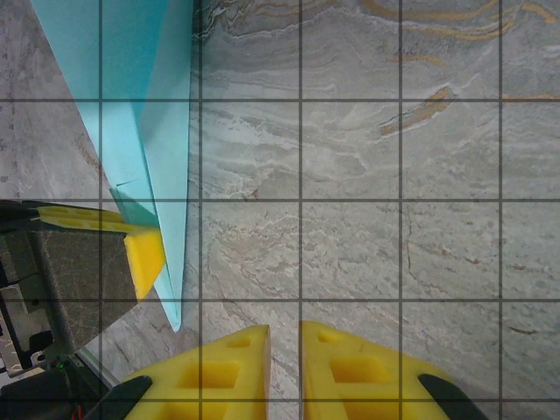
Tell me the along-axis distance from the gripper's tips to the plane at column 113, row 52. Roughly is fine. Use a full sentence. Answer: In the gripper's forward direction, the gap from the tips to the plane at column 113, row 52 measures 10 centimeters.
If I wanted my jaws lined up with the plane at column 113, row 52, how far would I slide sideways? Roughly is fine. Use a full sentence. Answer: Measured sideways from the fingers, the position of the plane at column 113, row 52 is 8 centimeters to the left.
